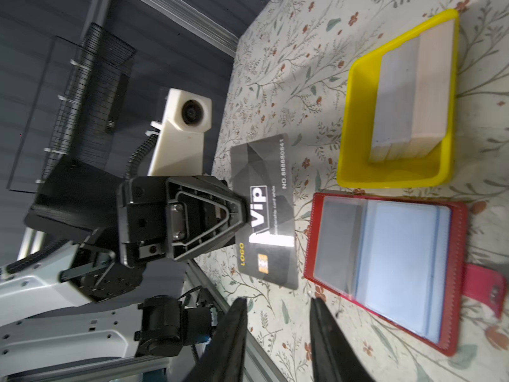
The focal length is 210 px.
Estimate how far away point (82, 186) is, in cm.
19.6
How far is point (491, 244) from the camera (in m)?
0.15
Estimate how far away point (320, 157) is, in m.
0.30
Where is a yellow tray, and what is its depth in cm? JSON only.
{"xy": [356, 166], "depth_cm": 22.7}
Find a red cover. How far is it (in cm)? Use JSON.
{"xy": [445, 346], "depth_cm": 15.3}
